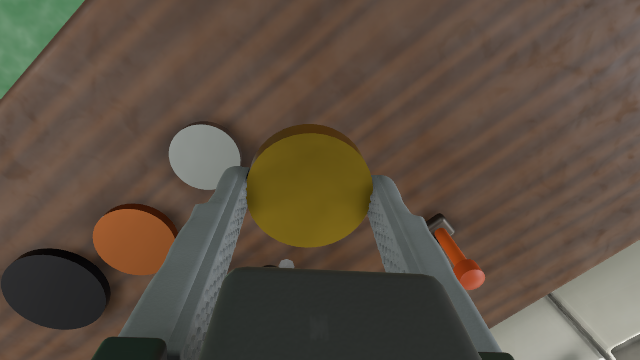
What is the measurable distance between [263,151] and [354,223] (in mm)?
53

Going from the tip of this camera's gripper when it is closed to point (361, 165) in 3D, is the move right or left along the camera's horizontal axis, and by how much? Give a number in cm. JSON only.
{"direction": "right", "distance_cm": 2.3}

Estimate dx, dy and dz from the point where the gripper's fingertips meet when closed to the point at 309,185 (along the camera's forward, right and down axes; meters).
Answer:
(-0.014, 0.001, -0.001)

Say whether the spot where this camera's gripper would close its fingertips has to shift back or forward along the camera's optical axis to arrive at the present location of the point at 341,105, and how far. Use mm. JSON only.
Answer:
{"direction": "forward", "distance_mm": 237}

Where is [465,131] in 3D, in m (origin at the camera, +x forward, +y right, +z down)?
(0.429, 0.176, -0.059)

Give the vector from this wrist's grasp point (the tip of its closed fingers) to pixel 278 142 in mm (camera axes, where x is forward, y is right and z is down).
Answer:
(-23, -12, -19)

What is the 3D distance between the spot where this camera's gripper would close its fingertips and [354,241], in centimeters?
33.1

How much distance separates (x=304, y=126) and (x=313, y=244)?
5.5 centimetres

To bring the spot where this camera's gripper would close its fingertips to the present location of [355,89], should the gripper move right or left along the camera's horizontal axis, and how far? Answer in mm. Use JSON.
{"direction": "right", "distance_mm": 45}

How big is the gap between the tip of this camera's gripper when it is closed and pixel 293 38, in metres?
0.255

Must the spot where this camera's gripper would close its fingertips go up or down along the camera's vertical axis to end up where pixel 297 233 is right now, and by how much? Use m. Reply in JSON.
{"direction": "down", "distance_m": 0.021}

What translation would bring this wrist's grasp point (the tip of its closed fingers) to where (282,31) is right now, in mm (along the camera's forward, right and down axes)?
(200, -34, -158)

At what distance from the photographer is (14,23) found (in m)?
1.063

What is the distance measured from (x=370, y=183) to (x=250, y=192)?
0.172 ft

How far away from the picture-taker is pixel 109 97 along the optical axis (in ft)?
1.262

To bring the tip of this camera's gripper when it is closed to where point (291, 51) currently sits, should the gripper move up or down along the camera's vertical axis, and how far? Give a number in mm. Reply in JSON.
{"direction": "up", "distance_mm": 140}

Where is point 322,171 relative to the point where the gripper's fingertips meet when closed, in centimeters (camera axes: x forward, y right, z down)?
(-1.7, 0.6, -0.7)

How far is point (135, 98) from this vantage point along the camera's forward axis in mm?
387

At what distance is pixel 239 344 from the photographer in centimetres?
3.7

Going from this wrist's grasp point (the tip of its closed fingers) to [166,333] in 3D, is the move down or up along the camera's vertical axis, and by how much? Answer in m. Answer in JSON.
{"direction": "down", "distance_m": 0.029}
